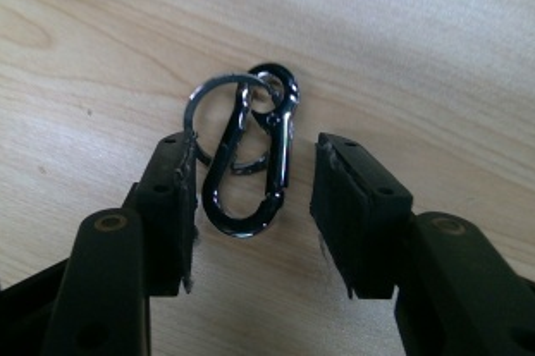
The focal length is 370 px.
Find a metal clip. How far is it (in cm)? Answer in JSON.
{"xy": [269, 74], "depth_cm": 10.8}
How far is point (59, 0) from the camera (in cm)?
11.3
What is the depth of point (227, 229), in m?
0.114
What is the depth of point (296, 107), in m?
0.109
